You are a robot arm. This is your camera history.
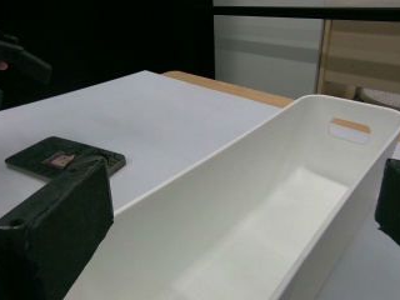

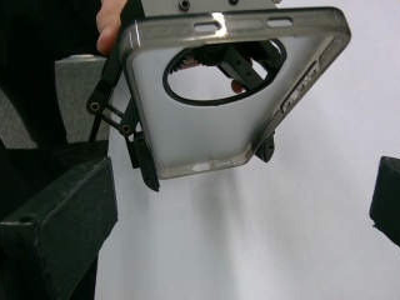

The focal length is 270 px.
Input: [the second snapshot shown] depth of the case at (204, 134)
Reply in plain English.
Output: The image puts the case at (204, 134) at a depth of 174 mm.
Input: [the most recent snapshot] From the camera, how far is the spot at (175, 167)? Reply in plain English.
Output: Seen from the camera, the spot at (175, 167) lies at a depth of 217 mm.
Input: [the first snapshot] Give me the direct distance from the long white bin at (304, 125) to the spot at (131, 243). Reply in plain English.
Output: The long white bin at (304, 125) and the spot at (131, 243) sit about 215 mm from each other.
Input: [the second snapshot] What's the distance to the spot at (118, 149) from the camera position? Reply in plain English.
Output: Along the camera's viewing axis, the spot at (118, 149) is 289 mm out.
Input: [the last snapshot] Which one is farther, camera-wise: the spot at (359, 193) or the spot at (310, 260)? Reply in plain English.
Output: Comparing how far the spot at (359, 193) and the spot at (310, 260) are from the camera, the farther is the spot at (359, 193).
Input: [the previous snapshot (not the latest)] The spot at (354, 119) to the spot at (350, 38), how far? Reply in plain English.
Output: The actual distance between the spot at (354, 119) and the spot at (350, 38) is close to 1318 mm.
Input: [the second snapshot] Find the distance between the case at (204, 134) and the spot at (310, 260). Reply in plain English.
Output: distance from the case at (204, 134) to the spot at (310, 260) is roughly 148 mm
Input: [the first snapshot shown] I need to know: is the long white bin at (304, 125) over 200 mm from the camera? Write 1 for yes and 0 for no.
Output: 1
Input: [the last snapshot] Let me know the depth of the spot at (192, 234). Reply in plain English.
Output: Seen from the camera, the spot at (192, 234) lies at a depth of 240 mm.
